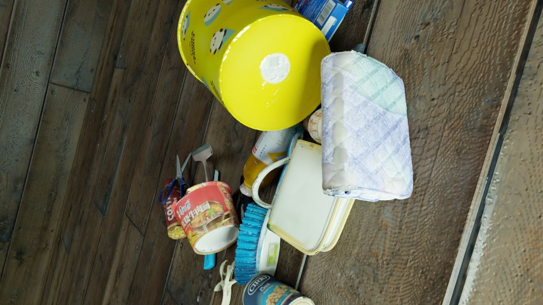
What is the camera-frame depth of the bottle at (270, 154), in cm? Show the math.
Edges: (290, 126), (250, 196)
Actual size across the line of sight ≈ 15.6 cm
Size in the image = √((290 - 250)² + (196 - 126)²) = 81 px
Focal length ≈ 390 px
Depth = focal length × actual size / size in the image = 390 × 15.6 / 81 = 75.1 cm
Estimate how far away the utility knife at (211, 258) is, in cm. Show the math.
Edges: (214, 170), (210, 268)
Actual size across the line of sight ≈ 23.6 cm
Size in the image = √((214 - 210)² + (268 - 170)²) = 98 px
Depth = focal length × actual size / size in the image = 390 × 23.6 / 98 = 93.9 cm
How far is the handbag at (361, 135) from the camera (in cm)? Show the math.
Edges: (365, 54), (367, 201)
Actual size across the line of sight ≈ 20.1 cm
Size in the image = √((367 - 365)² + (201 - 54)²) = 147 px
Depth = focal length × actual size / size in the image = 390 × 20.1 / 147 = 53.3 cm
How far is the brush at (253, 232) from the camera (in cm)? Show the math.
Edges: (298, 124), (267, 273)
Actual size across the line of sight ≈ 28.1 cm
Size in the image = √((298 - 267)² + (273 - 124)²) = 152 px
Depth = focal length × actual size / size in the image = 390 × 28.1 / 152 = 72.1 cm
